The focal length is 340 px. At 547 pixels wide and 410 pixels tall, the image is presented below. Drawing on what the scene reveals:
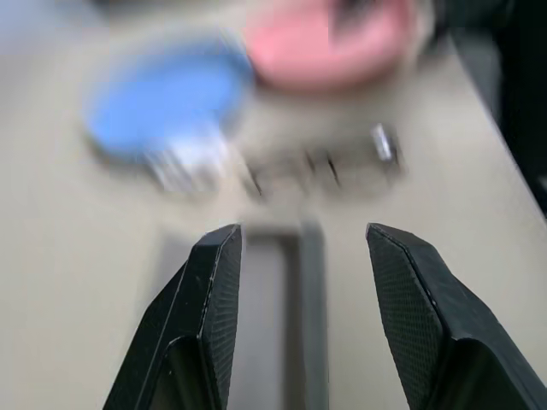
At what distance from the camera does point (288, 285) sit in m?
0.23

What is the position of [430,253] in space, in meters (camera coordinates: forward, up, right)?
(0.075, -0.010, 0.034)

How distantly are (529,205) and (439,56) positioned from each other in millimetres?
191

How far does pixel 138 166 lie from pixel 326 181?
0.20 m

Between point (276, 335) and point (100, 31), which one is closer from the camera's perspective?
point (276, 335)

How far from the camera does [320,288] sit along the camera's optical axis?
22.3cm

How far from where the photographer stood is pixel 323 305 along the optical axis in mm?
214

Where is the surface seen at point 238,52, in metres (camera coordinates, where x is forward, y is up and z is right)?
(0.407, 0.187, -0.044)

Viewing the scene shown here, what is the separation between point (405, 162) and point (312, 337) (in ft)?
0.52

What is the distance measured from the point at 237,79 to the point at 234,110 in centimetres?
5.5

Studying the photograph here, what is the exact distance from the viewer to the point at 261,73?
0.38 metres

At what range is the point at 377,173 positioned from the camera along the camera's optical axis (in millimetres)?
275

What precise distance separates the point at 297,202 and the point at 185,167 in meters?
0.11

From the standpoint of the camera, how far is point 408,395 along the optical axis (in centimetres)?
7.3

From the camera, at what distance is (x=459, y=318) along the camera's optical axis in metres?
0.06

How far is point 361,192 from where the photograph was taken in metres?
0.27

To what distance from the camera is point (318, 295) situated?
0.22 m

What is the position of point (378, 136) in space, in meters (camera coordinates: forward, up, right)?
(0.298, 0.062, 0.091)

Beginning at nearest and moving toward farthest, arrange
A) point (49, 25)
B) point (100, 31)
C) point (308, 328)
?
point (308, 328)
point (100, 31)
point (49, 25)

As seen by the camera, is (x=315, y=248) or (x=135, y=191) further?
(x=135, y=191)

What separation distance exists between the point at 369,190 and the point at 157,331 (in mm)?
230

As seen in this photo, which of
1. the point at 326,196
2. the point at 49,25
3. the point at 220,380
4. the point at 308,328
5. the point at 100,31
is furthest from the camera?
the point at 49,25

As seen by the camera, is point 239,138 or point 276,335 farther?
point 239,138
